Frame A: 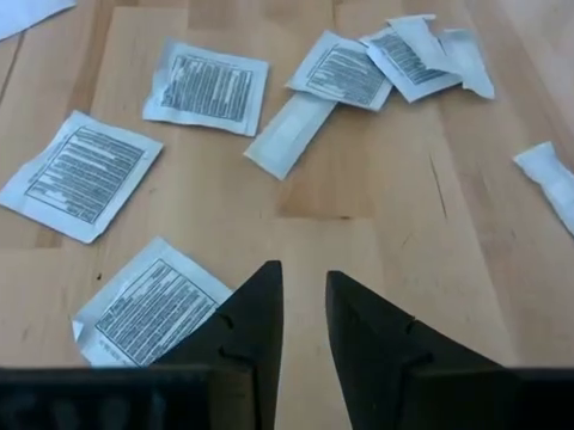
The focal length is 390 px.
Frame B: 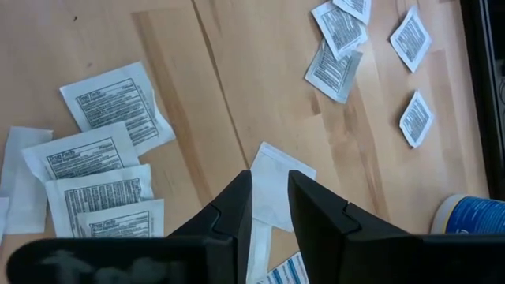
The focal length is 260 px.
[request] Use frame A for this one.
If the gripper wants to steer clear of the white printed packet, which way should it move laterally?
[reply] Right
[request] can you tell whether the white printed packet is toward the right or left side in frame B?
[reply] Left
